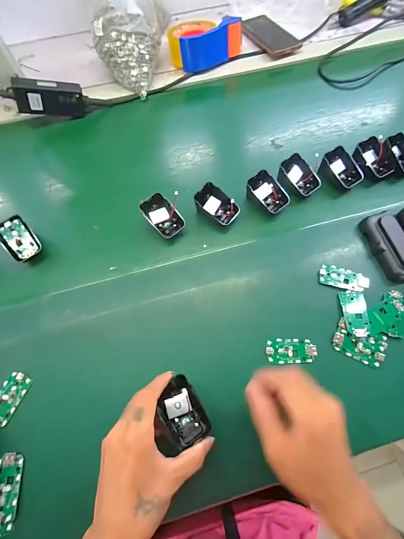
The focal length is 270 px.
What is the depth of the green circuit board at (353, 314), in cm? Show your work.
Edge pixels: (349, 290), (361, 337)
Actual size ≈ 6.5 cm
Size in the image = √((361 - 349)² + (337 - 290)²) = 49 px
Depth = focal length × actual size / size in the image = 270 × 6.5 / 49 = 35.8 cm
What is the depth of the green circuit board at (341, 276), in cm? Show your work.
Edge pixels: (318, 272), (369, 285)
Actual size ≈ 7.5 cm
Size in the image = √((369 - 318)² + (285 - 272)²) = 53 px
Depth = focal length × actual size / size in the image = 270 × 7.5 / 53 = 38.2 cm
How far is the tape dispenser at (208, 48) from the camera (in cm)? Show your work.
Edge pixels: (168, 43), (241, 43)
Actual size ≈ 15.7 cm
Size in the image = 241 - 168 = 73 px
Depth = focal length × actual size / size in the image = 270 × 15.7 / 73 = 58.1 cm
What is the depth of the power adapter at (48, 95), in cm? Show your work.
Edge pixels: (13, 95), (85, 103)
Actual size ≈ 13.5 cm
Size in the image = √((85 - 13)² + (103 - 95)²) = 72 px
Depth = focal length × actual size / size in the image = 270 × 13.5 / 72 = 50.6 cm
